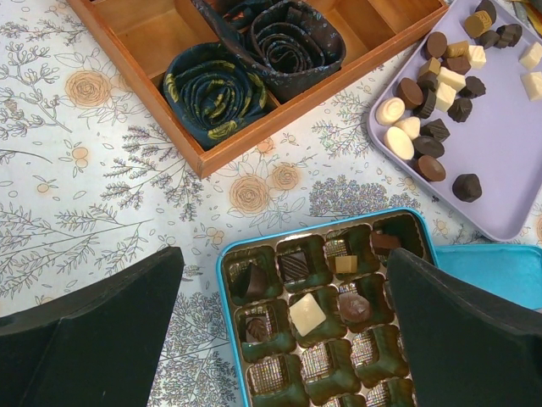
After turning this image 90 degrees to the left, is the flowery table cover at (68, 191) in the bottom or top half?
Bottom
With columns numbered from the left edge, is the column shift that would bring the blue lid at (506, 269) to the centre positive or negative?
Negative
With x increasing rightward, is the step dx from the image centre to the lilac tray at (501, 146) positive?
Yes
